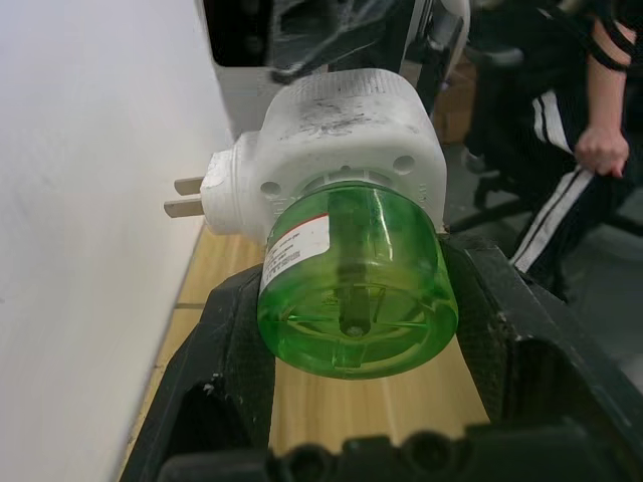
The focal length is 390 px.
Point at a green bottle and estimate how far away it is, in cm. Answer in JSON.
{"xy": [389, 281], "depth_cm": 7.4}
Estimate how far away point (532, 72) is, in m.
0.855
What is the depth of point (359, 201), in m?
0.086
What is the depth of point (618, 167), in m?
0.820
